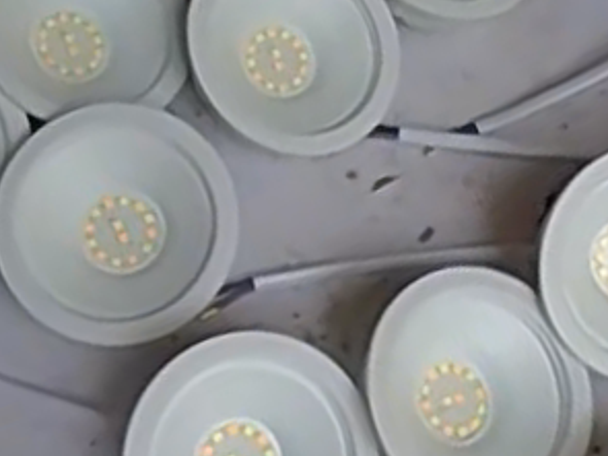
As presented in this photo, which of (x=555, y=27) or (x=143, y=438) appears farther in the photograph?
(x=555, y=27)

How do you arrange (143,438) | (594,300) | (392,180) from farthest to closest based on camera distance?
1. (392,180)
2. (594,300)
3. (143,438)

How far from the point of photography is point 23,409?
0.40 m

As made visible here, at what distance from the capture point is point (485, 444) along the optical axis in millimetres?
393

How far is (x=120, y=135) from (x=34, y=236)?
41 mm

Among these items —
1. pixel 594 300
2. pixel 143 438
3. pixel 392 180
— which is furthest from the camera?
pixel 392 180

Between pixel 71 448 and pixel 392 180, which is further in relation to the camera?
pixel 392 180

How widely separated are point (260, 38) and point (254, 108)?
0.03 meters

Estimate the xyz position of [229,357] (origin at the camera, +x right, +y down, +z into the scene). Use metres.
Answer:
(-0.021, 0.037, 0.373)

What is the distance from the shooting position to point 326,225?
1.427 feet

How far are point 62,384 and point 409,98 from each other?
0.15 metres

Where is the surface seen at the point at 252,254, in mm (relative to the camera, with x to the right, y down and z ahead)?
(-17, 9, 425)

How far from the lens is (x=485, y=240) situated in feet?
1.41

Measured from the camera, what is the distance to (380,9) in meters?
0.43

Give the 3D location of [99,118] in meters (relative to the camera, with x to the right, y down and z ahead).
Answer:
(-0.063, -0.034, 0.404)

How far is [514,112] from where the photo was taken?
0.45 meters

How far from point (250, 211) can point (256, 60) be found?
2.00 inches

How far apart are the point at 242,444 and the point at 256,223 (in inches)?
3.17

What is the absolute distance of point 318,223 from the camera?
435mm

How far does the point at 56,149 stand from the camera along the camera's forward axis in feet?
1.32

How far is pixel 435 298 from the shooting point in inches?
15.16

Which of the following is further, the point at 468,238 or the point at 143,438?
the point at 468,238
